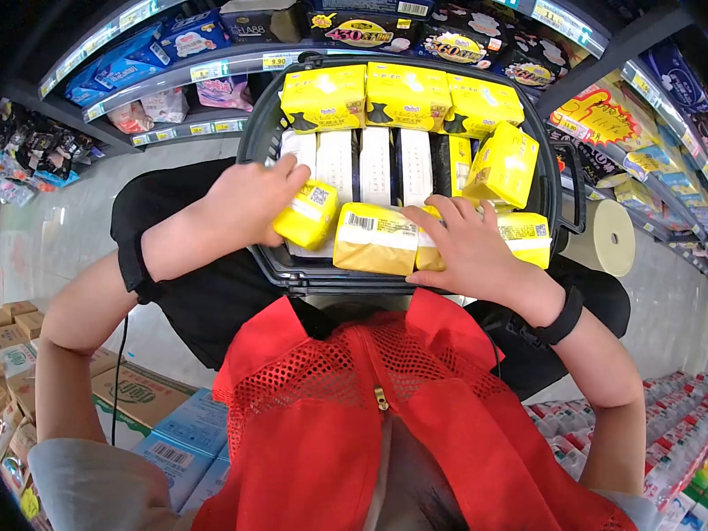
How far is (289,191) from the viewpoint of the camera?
0.253m

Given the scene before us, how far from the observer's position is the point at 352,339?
0.302 meters

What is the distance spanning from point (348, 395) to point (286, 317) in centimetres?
12.2

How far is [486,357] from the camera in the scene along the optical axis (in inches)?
12.52

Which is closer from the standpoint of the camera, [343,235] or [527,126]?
[343,235]

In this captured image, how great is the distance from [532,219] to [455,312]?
0.160 metres

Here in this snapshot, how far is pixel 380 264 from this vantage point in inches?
11.81

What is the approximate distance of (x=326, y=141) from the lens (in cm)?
42.7

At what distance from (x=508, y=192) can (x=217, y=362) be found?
1.561ft

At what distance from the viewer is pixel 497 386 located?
0.799ft

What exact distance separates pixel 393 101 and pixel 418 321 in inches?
11.85

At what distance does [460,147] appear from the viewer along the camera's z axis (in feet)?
1.331

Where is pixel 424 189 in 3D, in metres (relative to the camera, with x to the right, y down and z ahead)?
(0.109, -0.121, 0.410)

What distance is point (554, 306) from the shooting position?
201mm

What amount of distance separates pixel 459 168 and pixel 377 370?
34.2cm

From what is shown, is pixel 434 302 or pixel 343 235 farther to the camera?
pixel 434 302

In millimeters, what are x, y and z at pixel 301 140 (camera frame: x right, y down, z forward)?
(-95, -220, 437)

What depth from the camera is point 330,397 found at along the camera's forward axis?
206mm

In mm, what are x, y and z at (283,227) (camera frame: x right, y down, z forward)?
(-74, -40, 277)

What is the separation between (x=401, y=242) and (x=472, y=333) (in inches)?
6.22
